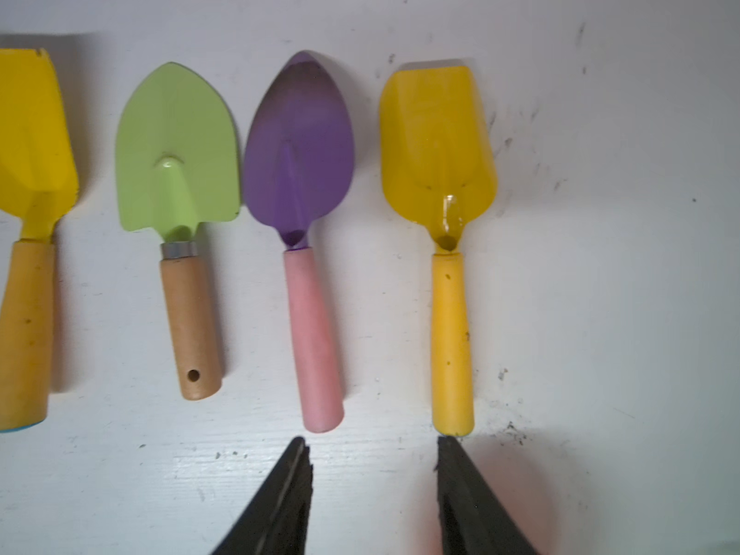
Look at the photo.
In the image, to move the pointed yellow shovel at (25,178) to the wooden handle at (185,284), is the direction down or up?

Down.

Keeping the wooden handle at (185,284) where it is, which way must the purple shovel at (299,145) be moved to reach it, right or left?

Left.

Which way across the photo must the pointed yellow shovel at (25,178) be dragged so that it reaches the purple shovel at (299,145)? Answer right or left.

Right.

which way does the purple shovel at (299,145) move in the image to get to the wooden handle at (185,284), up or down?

Down.

